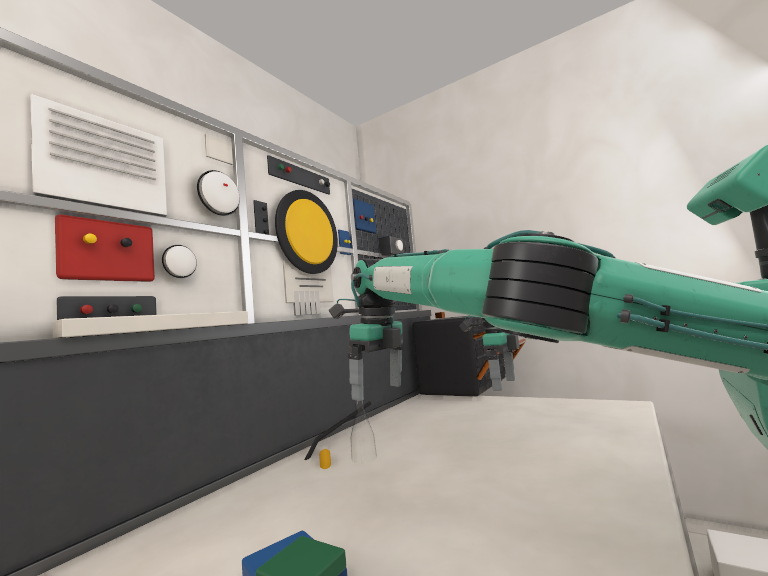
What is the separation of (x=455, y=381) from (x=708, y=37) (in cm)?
233.3

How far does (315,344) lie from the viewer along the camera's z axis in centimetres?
145.7

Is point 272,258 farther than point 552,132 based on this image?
No

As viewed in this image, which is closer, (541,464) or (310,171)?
(541,464)

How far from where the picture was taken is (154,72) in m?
1.895

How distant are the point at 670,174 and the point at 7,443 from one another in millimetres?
2908

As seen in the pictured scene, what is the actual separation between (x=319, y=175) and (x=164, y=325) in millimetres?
1001

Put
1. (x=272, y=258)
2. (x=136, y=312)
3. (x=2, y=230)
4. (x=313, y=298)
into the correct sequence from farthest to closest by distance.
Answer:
1. (x=313, y=298)
2. (x=272, y=258)
3. (x=136, y=312)
4. (x=2, y=230)

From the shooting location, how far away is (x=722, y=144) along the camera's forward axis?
2.006 metres

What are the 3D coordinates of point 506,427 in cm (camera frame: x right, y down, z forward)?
(44.4, 50.5, 135.1)

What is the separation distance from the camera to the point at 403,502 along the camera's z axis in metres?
0.879

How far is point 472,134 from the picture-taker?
2.773m

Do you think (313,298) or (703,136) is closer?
(313,298)

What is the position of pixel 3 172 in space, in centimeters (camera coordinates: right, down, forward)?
(-84.5, -25.6, 82.8)

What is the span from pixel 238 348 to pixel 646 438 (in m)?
1.276

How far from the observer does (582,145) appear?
237.3cm

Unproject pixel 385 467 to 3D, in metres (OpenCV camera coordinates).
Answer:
(0.004, 0.527, 1.095)

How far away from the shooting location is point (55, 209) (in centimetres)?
89.1

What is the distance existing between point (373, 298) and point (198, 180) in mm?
833

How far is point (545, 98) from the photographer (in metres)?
2.498

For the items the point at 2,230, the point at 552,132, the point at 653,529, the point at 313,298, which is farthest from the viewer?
the point at 552,132

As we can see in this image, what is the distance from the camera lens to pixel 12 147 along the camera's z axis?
2.775ft

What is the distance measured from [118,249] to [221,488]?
717 millimetres
